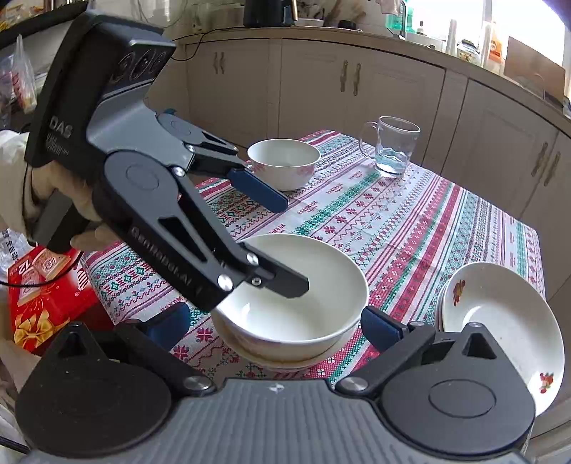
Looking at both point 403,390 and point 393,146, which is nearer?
point 403,390

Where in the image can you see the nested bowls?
(303, 314)

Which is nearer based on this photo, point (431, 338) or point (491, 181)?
point (431, 338)

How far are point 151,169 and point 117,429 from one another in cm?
11.4

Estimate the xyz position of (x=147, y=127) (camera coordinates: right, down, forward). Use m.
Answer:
(-0.080, -0.073, 0.138)

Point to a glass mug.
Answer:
(392, 146)

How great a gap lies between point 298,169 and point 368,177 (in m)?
0.16

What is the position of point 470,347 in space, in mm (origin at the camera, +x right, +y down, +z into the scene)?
(69, 36, 71)

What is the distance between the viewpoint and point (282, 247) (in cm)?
19.5

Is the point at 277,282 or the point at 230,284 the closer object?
the point at 230,284

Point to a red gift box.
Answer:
(43, 296)

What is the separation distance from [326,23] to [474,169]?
3.742ft

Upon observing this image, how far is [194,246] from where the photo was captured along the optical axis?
10.6 cm

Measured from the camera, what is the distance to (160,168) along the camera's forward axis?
0.12 metres

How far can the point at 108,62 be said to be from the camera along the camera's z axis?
0.07 metres

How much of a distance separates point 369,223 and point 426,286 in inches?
4.62

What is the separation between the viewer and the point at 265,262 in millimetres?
143

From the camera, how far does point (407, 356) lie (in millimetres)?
67

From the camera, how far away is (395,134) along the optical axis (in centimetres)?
38.1

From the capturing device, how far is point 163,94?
4.680ft

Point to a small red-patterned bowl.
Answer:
[281, 160]
